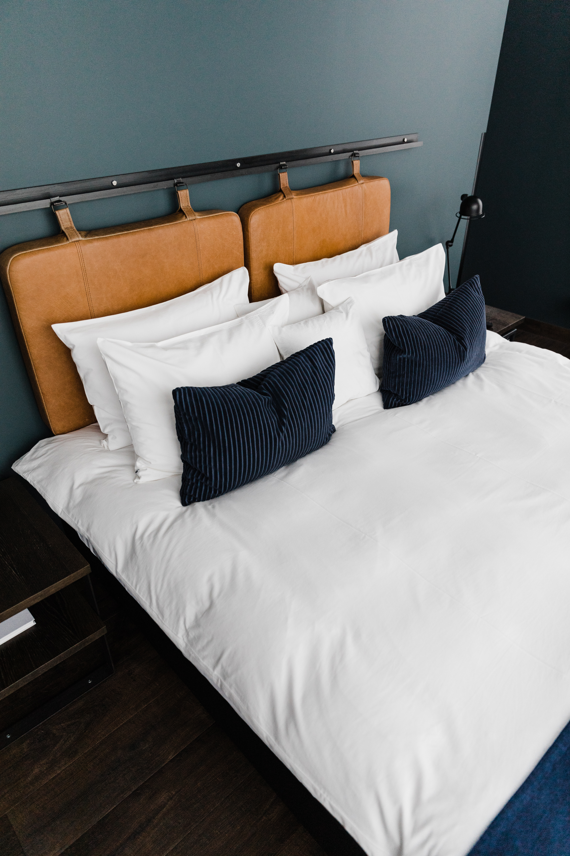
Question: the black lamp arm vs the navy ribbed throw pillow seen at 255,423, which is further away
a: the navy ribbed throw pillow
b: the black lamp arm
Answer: b

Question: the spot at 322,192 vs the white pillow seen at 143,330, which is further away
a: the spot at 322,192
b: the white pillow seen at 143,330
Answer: a

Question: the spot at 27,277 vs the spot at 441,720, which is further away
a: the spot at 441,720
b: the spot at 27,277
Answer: b

